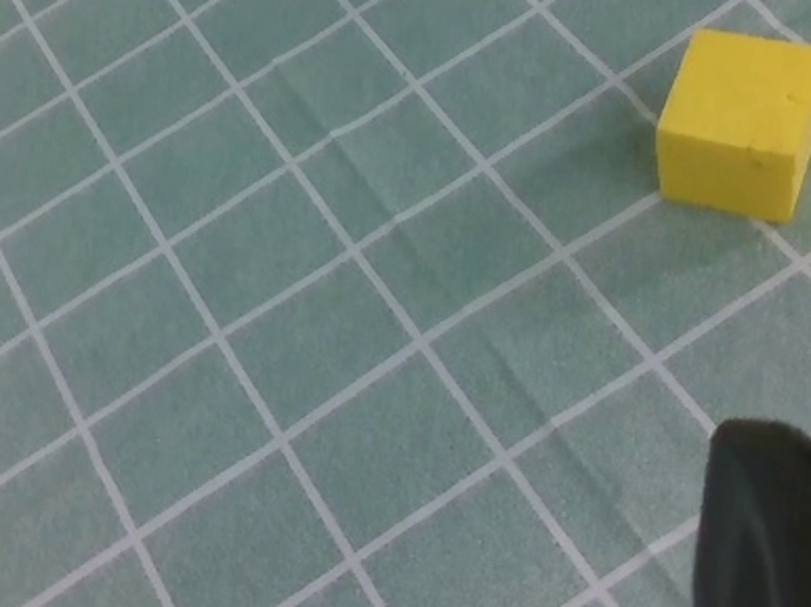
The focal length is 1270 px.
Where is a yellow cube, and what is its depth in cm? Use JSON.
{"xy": [746, 118], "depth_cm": 34.2}
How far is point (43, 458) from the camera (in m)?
0.39
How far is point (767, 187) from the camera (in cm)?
35.1
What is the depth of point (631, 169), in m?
0.39
